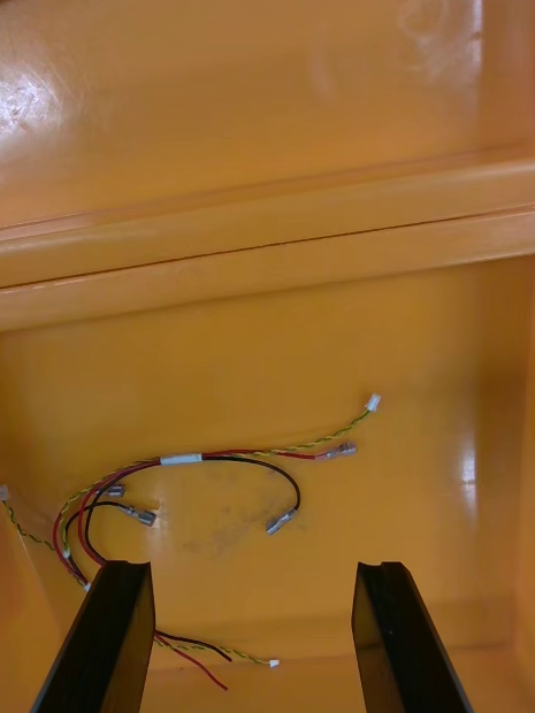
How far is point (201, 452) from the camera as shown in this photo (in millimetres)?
250

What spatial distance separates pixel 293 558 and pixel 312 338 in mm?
141

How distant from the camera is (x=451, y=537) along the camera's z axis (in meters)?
0.272

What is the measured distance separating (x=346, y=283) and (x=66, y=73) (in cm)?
15.2

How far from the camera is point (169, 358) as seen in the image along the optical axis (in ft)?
0.759

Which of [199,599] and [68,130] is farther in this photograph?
[199,599]

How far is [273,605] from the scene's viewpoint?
0.951 feet

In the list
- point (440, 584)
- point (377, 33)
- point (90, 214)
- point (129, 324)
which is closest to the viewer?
point (377, 33)

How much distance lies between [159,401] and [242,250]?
118 mm

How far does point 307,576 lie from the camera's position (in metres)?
0.282

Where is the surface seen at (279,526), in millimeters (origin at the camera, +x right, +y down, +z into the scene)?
(7, 97, 261)

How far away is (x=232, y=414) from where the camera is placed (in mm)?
242

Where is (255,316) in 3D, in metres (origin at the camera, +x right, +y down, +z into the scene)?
(-0.006, -0.020, 0.224)

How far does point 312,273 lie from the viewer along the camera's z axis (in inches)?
6.02

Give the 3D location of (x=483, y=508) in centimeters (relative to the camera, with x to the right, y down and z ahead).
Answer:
(12.5, 8.8, 26.5)

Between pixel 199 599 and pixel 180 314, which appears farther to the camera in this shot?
pixel 199 599

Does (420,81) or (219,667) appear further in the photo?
(219,667)

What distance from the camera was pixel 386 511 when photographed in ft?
0.867

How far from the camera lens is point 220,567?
279mm

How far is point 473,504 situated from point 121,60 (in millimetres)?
286

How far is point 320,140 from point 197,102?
55mm

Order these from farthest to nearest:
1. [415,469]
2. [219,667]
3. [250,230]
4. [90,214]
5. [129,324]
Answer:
[219,667]
[415,469]
[129,324]
[90,214]
[250,230]
